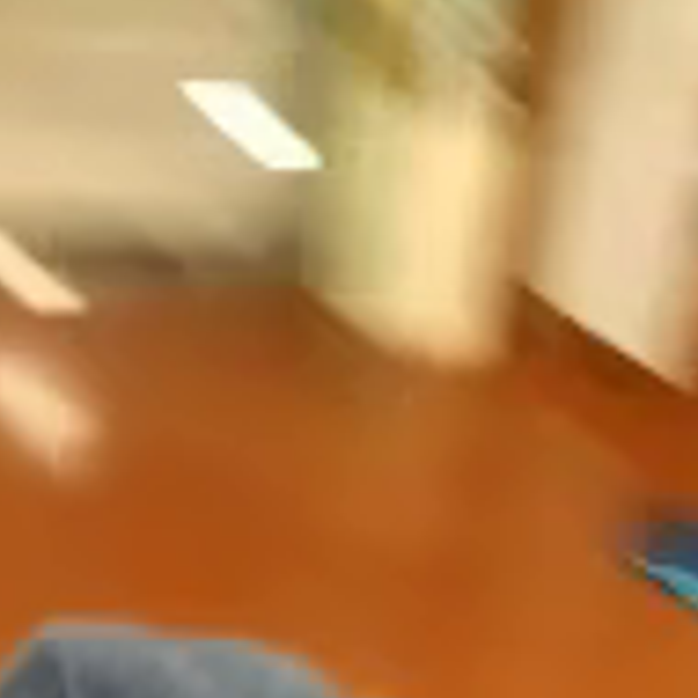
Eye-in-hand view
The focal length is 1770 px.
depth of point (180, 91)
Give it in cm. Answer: 143 cm
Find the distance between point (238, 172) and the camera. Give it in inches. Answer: 57 in
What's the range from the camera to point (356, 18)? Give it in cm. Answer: 133 cm
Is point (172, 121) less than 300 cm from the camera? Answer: yep
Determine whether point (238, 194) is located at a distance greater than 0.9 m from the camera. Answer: yep
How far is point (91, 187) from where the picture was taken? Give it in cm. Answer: 144 cm
